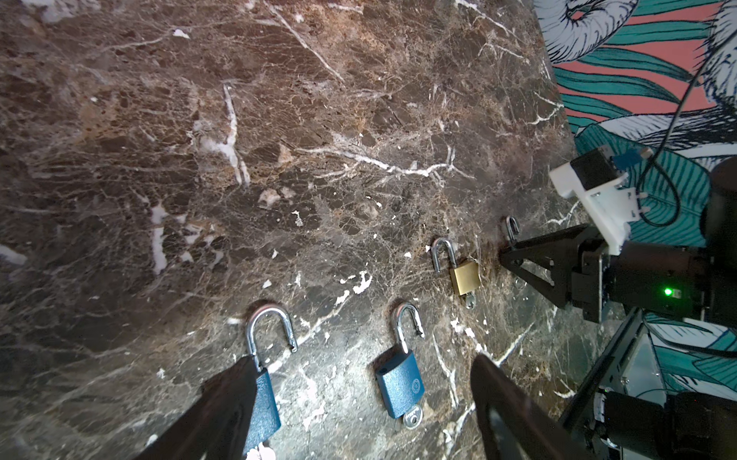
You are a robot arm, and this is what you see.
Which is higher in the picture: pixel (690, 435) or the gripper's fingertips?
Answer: The gripper's fingertips.
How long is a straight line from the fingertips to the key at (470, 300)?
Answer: 0.224 m.
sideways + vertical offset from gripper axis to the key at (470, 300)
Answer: Right: 0.122 m / down: 0.109 m.
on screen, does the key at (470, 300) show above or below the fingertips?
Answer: Above.
